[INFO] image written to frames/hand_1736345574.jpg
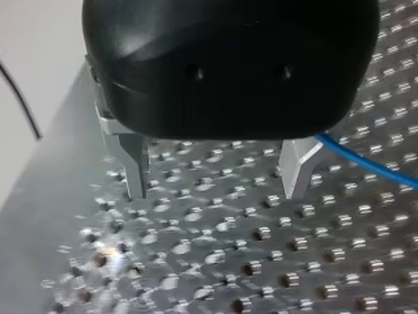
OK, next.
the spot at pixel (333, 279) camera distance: 8.4 inches
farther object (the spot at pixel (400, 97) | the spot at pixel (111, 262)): the spot at pixel (400, 97)
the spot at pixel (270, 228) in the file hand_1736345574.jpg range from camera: 8.9 inches
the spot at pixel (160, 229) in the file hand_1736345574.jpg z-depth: 8.9 inches
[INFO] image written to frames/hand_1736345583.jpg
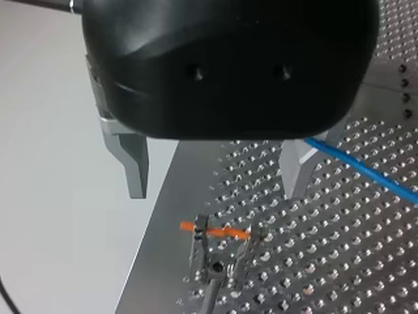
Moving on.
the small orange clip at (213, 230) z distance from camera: 7.5 inches
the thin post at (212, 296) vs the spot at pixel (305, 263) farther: the spot at pixel (305, 263)
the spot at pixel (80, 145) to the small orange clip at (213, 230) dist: 11.5 inches
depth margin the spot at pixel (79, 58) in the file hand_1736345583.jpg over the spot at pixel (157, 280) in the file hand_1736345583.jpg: 8.6 inches
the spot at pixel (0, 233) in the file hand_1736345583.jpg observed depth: 14.1 inches
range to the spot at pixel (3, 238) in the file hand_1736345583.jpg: 14.0 inches
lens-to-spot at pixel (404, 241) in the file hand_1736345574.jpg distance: 8.7 inches
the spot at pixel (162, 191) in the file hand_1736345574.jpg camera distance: 9.3 inches
